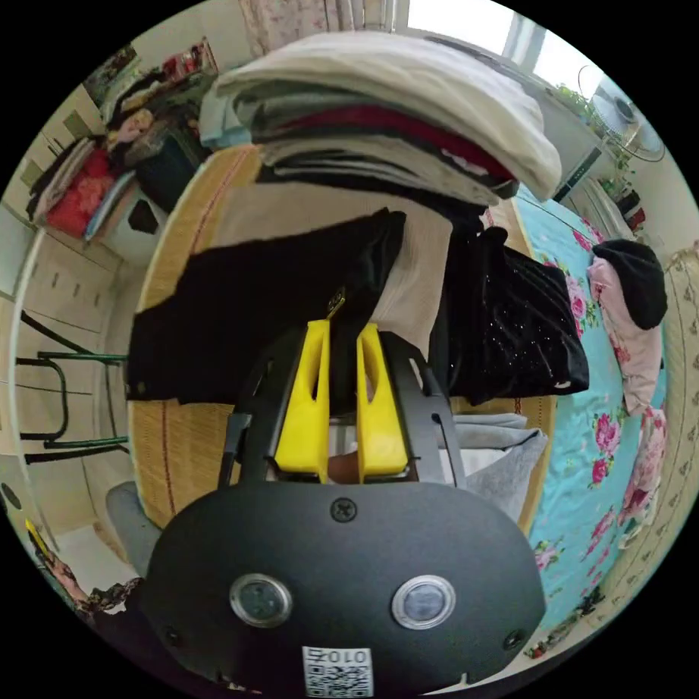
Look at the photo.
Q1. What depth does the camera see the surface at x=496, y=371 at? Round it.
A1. The depth is 0.34 metres.

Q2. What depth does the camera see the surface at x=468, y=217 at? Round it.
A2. The depth is 0.36 metres.

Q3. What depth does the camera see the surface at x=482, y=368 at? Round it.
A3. The depth is 0.35 metres.

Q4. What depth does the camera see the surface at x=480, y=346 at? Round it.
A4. The depth is 0.35 metres.

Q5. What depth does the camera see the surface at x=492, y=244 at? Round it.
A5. The depth is 0.34 metres.

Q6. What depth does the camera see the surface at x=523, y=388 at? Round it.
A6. The depth is 0.35 metres.

